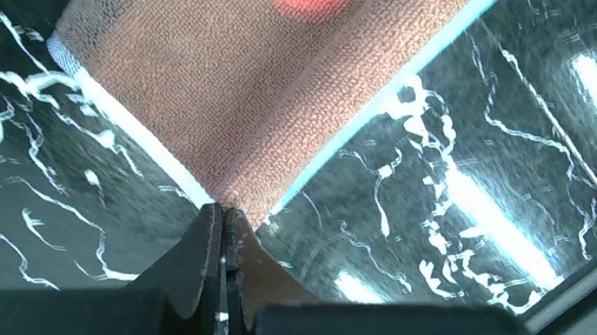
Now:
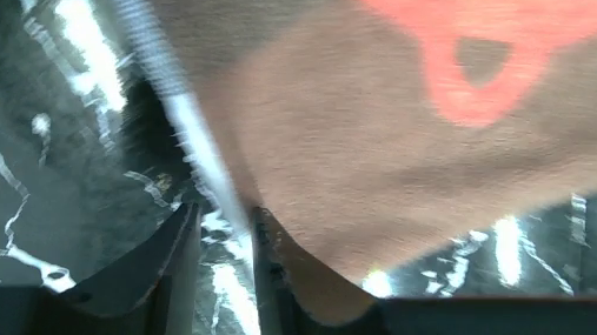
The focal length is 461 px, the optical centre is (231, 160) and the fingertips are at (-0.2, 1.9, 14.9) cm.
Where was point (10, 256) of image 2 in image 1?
[110, 278]
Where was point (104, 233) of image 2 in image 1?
[164, 238]
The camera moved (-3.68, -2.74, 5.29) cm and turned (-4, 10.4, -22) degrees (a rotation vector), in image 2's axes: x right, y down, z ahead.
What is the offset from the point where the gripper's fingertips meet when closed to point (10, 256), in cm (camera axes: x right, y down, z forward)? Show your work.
In image 1: (110, 278)
Lens distortion: small
Without the rotation = (110, 278) rotated by (4, -10.4, 22) degrees = (-14, 179)
Disparity in y = 179 - 256 = -77 px
Pixels from centre = 179 - 160 = 19 px
Depth = (focal length · move down - pixels from centre · move ahead) / disparity = (461 · (-2.74) - 19 · 5.29) / (-77) = (-1263.14 - 100.51) / (-77) = -1363.65 / (-77) = 17.7 cm
Right of the camera = (x - centre x) · depth / focal length = (10 - 231) · 17.7 / 461 = -8.5 cm
Down from the camera = (y - centre y) · depth / focal length = (256 - 160) · 17.7 / 461 = 3.7 cm
Offset = (right, down, depth) - fingertips = (-8.5, 3.7, 17.7) - (-0.2, 1.9, 14.9) = (-8.3, 1.8, 2.8) cm
Between the fingers? no
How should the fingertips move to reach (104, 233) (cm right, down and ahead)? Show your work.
In image 1: (164, 238)
Lens distortion: small
Without the rotation = (164, 238) rotated by (4, -10.4, 22) degrees = (58, 161)
Disparity in y = 161 - 233 = -72 px
Pixels from centre = 161 - 160 = 1 px
Depth = (focal length · move down - pixels from centre · move ahead) / disparity = (461 · (-2.74) - 1 · 5.29) / (-72) = (-1263.14 - 5.29) / (-72) = -1268.43 / (-72) = 17.6 cm
Right of the camera = (x - centre x) · depth / focal length = (104 - 231) · 17.6 / 461 = -4.8 cm
Down from the camera = (y - centre y) · depth / focal length = (233 - 160) · 17.6 / 461 = 2.8 cm
Offset = (right, down, depth) - fingertips = (-4.8, 2.8, 17.6) - (-0.2, 1.9, 14.9) = (-4.6, 0.9, 2.7) cm
Between the fingers? no
